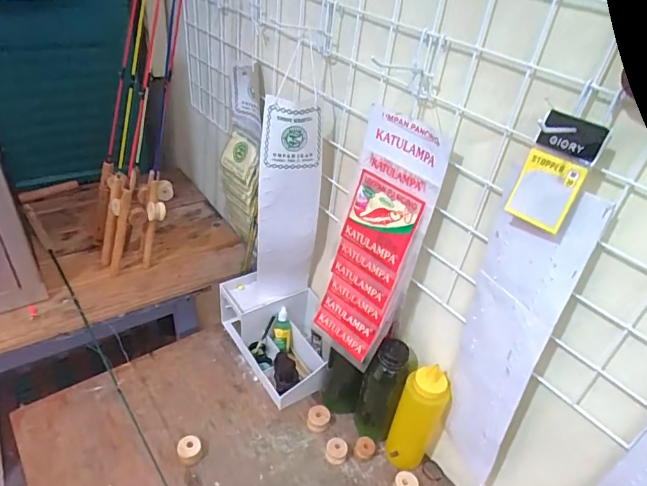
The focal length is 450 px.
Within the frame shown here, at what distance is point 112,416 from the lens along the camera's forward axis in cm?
69.9

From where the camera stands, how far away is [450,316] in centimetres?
60.1

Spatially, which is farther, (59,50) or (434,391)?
(59,50)

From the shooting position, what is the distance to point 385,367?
631 millimetres

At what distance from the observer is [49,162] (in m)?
1.00

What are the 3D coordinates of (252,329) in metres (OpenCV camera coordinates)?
(-0.128, 0.156, 0.821)

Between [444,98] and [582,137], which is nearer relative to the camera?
[582,137]

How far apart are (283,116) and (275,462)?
1.642 feet

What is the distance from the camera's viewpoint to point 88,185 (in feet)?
3.42

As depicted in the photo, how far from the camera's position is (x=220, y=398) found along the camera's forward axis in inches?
29.55

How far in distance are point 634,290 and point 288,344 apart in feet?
1.82

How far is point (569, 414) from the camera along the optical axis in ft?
1.61

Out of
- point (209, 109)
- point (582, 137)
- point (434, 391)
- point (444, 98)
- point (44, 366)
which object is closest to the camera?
point (582, 137)

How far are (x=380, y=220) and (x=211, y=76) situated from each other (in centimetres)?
53.5

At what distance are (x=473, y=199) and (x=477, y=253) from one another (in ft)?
0.23

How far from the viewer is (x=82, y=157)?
1.03m

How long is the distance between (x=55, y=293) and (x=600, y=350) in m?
0.81

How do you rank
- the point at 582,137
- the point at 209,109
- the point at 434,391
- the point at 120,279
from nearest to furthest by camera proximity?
the point at 582,137, the point at 434,391, the point at 120,279, the point at 209,109

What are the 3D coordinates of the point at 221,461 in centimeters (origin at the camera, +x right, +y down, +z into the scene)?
(-15.0, 32.1, 66.8)

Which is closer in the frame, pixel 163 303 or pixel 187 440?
pixel 187 440

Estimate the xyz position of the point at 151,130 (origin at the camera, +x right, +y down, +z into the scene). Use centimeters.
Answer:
(-41.2, -27.0, 108.9)

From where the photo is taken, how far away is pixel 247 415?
73.4 centimetres

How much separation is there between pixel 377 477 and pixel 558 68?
582 millimetres
